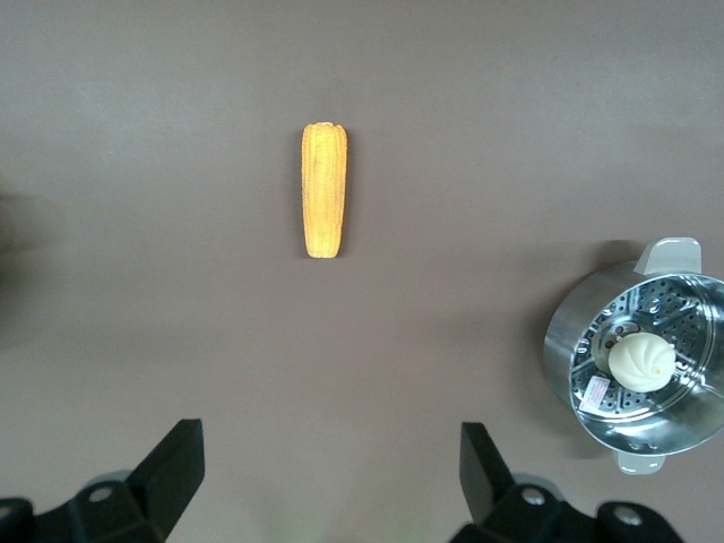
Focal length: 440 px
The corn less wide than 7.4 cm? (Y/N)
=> Y
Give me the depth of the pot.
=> 57.7 cm
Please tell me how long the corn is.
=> 15.2 cm
